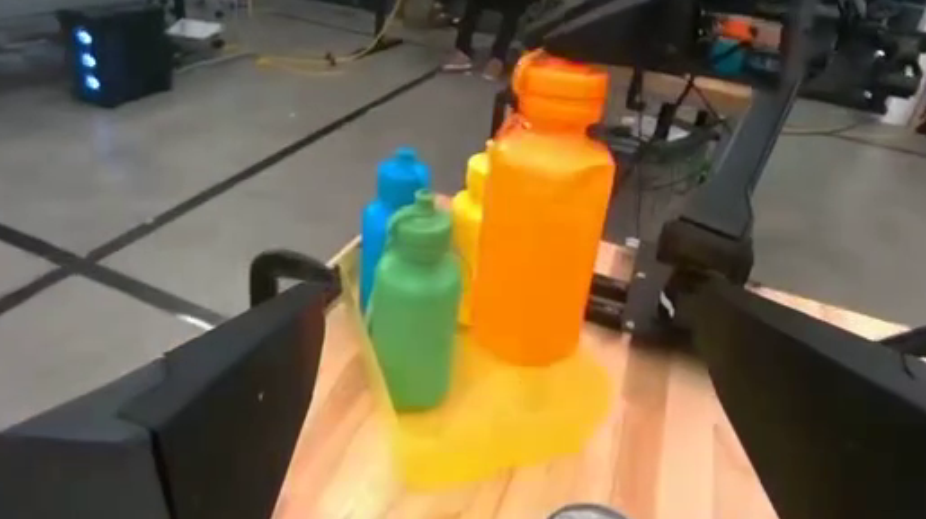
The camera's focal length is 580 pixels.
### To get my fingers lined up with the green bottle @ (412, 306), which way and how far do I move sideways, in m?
Estimate: 0.055 metres to the left.

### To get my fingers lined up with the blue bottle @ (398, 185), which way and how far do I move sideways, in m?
Estimate: 0.074 metres to the left.

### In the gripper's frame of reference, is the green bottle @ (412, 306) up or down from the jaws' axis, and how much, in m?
It's 0.174 metres down.

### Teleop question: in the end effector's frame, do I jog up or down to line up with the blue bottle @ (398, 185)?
It's down.

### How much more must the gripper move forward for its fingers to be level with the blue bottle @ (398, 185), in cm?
About 40.3 centimetres, forward only.

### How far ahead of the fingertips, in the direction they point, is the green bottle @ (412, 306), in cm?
I'd say 30.8 centimetres.

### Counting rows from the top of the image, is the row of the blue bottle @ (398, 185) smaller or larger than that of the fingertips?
The row number is smaller for the blue bottle @ (398, 185).

